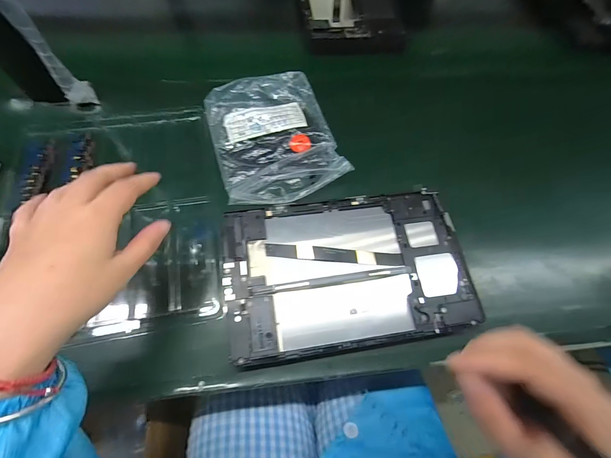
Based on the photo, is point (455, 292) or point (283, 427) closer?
point (455, 292)

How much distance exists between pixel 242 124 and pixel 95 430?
765 mm

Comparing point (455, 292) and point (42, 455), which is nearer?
point (42, 455)

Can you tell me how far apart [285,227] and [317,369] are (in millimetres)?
142

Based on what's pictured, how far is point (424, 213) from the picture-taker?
0.322 m

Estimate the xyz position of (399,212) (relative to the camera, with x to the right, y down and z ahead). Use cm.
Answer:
(10.2, -1.8, 32.0)

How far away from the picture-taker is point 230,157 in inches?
13.85

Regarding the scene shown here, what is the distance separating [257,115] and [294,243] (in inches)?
6.72

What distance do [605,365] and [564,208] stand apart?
0.321 m

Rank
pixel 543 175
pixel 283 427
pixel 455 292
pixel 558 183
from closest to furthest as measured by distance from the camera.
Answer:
1. pixel 455 292
2. pixel 283 427
3. pixel 558 183
4. pixel 543 175

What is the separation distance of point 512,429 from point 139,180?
28.4 centimetres

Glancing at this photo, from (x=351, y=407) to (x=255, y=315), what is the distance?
0.264 m

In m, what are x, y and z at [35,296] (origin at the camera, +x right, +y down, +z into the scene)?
(-0.150, 0.037, 0.163)

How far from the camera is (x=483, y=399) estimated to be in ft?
0.527

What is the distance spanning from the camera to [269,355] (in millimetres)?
258

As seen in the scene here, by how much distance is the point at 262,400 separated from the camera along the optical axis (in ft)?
1.404

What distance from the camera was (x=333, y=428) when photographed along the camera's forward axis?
419 mm

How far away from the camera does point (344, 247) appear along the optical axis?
30.1 cm

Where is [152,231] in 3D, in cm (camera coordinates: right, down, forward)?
(-11.7, 0.2, 22.4)

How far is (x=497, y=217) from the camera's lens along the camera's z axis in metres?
0.703

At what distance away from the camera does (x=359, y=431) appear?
0.395m

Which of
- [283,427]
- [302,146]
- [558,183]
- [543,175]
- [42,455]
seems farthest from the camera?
[543,175]

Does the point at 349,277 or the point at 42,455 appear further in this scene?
the point at 349,277
